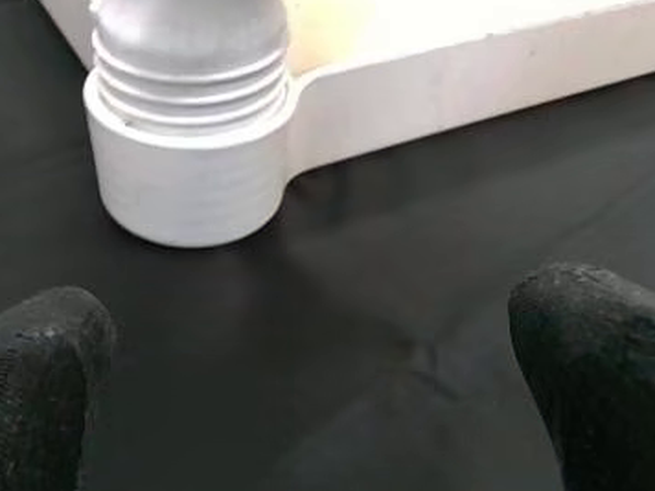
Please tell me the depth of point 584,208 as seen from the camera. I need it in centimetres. Approximately 26.1 cm.
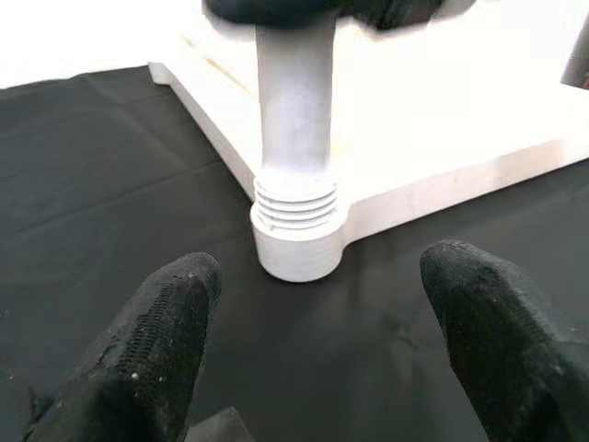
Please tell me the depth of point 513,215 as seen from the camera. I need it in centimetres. Approximately 25.5 cm.
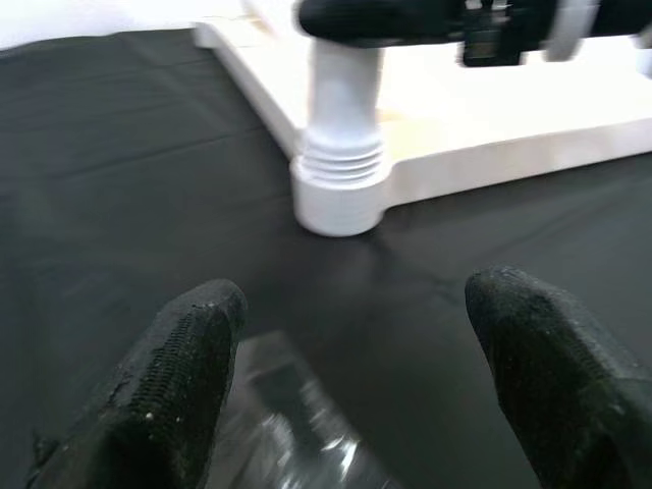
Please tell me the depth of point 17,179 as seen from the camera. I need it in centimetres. Approximately 28.4 cm.
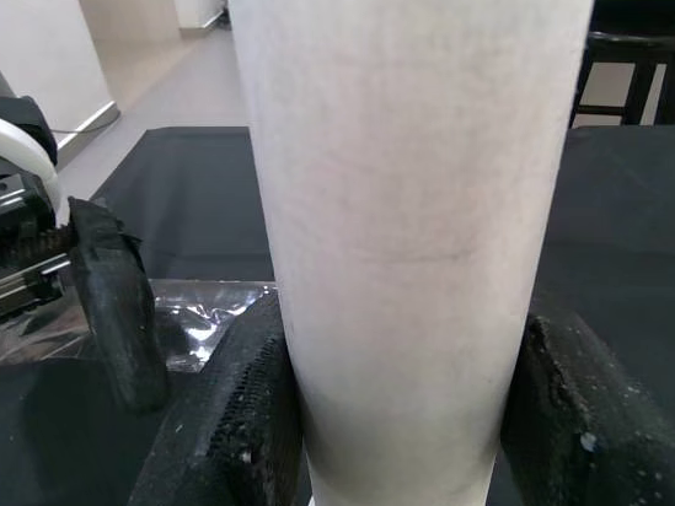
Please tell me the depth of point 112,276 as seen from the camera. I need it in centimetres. Approximately 17.0 cm.
